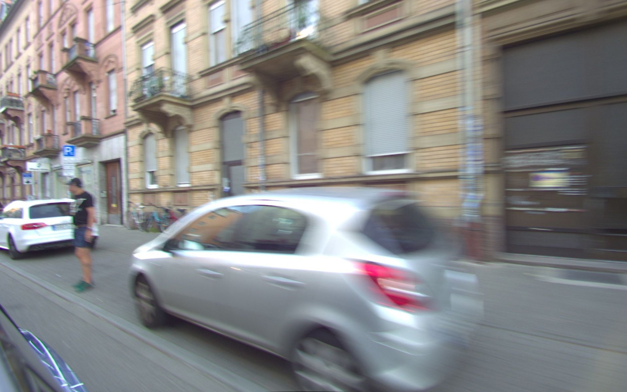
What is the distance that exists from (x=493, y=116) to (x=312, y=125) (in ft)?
13.7

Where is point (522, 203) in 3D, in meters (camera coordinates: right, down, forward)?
(3.73, 0.14, 5.68)

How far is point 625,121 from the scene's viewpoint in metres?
4.85

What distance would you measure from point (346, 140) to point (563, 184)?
4069mm

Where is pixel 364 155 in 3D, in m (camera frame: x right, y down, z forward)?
(1.27, -0.85, 7.31)

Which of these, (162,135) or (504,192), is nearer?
(504,192)

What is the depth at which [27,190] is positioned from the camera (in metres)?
23.7

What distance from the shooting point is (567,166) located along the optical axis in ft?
17.3

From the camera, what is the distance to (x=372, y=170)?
24.1 ft

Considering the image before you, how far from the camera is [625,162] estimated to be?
4.85 m

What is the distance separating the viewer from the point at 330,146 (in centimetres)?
775

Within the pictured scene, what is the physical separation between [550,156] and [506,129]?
0.81 m

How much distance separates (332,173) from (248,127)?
10.5 feet

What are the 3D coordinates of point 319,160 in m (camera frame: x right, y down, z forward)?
(0.27, -0.85, 8.30)

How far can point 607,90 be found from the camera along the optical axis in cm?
496

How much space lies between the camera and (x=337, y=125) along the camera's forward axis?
758cm

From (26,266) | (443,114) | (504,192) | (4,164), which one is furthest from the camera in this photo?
(4,164)

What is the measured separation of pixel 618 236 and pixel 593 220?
368 millimetres

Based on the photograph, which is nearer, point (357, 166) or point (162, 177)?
point (357, 166)

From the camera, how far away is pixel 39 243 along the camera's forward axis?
7614 millimetres

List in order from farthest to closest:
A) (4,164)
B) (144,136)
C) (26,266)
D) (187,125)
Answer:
1. (4,164)
2. (144,136)
3. (187,125)
4. (26,266)

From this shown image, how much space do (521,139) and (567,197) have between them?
1.15 metres
